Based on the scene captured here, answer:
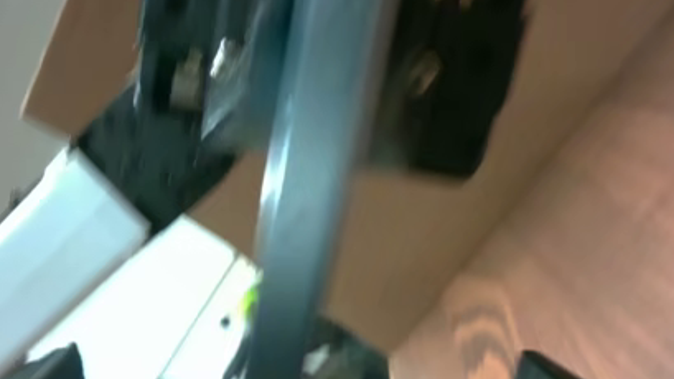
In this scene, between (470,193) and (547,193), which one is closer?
(547,193)

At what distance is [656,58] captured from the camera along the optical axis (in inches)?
27.14

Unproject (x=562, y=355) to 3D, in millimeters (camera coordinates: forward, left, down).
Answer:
(542, -220, 162)

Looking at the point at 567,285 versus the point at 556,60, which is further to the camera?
the point at 556,60

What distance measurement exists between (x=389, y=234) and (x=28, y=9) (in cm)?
222.2

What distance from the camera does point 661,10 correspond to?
72.6 cm

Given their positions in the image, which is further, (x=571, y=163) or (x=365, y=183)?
(x=365, y=183)

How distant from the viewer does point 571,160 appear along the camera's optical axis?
741 millimetres

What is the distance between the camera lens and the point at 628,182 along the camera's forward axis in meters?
0.604

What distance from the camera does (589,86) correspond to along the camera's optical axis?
763 mm

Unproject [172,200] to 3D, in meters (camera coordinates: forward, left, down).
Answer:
(0.229, 0.072, 0.005)

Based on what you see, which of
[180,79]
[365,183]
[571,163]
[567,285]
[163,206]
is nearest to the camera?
[180,79]

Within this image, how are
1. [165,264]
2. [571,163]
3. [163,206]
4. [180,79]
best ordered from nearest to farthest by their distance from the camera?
[180,79]
[163,206]
[571,163]
[165,264]

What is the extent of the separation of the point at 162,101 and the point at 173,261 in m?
2.631

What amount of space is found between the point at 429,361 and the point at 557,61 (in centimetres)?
45.7

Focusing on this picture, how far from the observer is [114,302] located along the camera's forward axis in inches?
104.29

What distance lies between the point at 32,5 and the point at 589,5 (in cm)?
236.9

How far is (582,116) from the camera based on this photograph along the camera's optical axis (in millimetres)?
777

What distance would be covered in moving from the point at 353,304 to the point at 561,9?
536mm

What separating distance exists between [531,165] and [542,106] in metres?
0.088

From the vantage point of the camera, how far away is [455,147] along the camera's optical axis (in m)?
0.123

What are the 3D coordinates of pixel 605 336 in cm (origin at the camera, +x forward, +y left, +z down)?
(50.7, -24.4, 13.5)

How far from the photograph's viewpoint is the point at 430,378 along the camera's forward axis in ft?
2.480
